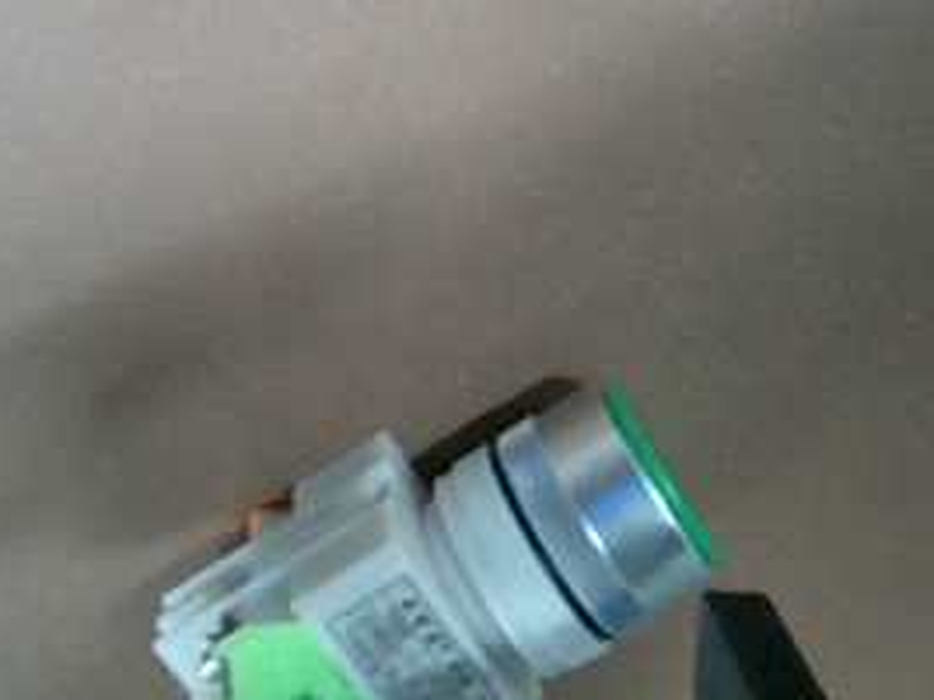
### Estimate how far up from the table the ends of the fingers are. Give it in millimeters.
16 millimetres

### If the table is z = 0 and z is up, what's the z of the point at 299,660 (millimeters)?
26 millimetres

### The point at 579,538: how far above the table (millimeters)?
24 millimetres

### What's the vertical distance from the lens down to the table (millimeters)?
161 millimetres

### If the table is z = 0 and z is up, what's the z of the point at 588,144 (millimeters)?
0 millimetres

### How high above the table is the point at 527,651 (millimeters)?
25 millimetres

